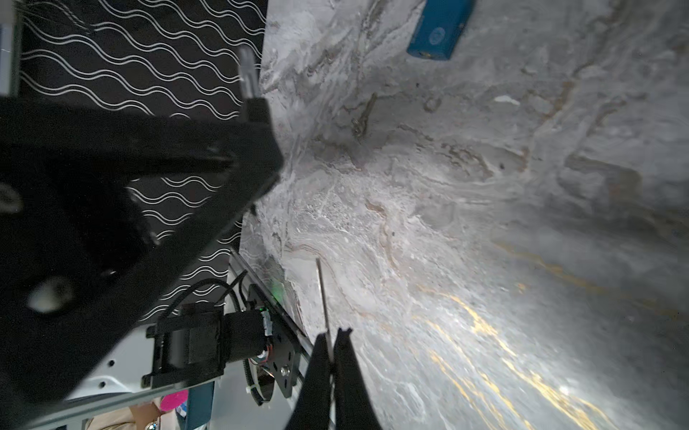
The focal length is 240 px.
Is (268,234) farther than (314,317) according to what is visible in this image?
Yes

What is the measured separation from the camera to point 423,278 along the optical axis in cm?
17.7

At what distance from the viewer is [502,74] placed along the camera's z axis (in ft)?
0.474

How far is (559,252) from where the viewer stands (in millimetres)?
118

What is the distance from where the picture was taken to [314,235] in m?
0.305

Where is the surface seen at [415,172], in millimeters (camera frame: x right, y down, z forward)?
(65, -27, 190)

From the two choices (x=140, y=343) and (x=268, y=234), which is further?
(x=268, y=234)

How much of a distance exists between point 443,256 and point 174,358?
1.023 ft

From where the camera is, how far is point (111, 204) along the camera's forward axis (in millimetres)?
94

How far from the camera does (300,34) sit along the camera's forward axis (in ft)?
1.268

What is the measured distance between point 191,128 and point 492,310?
170mm

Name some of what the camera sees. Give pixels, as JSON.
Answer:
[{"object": "key", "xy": [323, 298]}]

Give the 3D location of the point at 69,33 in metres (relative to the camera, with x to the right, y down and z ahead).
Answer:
(-0.464, -0.291, 0.423)

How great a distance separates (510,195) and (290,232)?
0.279 metres

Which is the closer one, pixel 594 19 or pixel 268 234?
pixel 594 19

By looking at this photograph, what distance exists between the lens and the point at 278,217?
40.0 cm

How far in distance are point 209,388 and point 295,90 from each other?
713mm

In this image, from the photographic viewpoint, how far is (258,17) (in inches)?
23.56
